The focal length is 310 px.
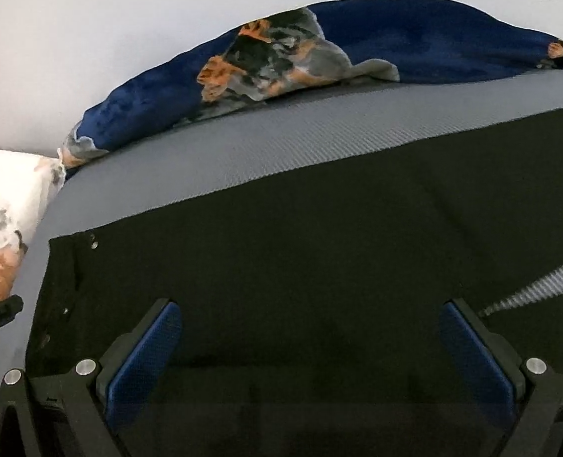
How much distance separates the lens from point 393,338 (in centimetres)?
19.1

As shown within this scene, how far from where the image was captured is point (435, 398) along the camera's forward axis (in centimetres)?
15.6

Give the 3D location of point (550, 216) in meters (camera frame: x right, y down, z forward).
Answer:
(0.237, -0.007, 0.194)

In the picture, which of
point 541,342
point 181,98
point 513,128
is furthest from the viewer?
point 181,98

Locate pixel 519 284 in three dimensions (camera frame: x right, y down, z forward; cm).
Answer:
(17.8, 4.5, 17.8)

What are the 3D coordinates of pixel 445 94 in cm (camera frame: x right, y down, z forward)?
(21.4, -17.6, 33.5)

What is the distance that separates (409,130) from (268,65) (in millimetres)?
216

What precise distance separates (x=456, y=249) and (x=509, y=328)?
78 mm

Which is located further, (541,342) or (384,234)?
(384,234)

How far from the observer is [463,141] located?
0.276m

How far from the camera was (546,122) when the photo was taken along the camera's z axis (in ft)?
0.826

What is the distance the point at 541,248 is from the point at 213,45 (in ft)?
1.562

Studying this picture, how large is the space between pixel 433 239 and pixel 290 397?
6.44 inches

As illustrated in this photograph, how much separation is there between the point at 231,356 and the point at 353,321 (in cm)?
9.4

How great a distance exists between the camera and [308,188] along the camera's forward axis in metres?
0.304

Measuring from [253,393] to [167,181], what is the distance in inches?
11.98

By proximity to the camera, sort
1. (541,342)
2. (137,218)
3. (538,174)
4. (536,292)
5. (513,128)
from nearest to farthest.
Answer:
1. (541,342)
2. (536,292)
3. (538,174)
4. (513,128)
5. (137,218)

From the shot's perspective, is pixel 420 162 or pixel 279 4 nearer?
pixel 420 162

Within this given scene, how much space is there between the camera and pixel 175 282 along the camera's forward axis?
0.930ft

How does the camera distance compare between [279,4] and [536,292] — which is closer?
[536,292]

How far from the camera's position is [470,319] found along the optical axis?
85mm

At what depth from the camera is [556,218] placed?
7.52 inches

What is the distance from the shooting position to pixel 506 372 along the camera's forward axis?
5.8 cm
